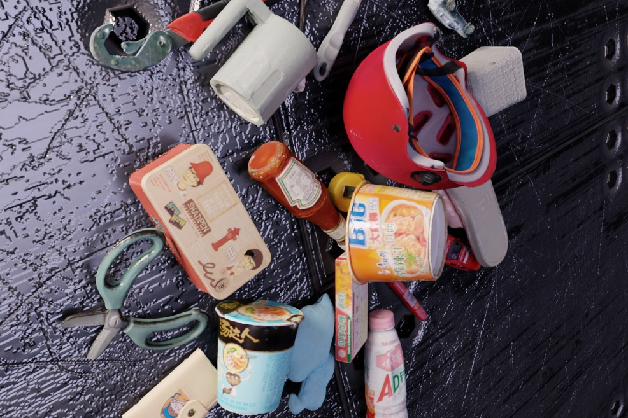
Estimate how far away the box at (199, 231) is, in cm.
67.5
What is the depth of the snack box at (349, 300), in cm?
85.7
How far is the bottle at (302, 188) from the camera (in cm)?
77.6
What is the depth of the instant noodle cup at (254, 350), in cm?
72.8
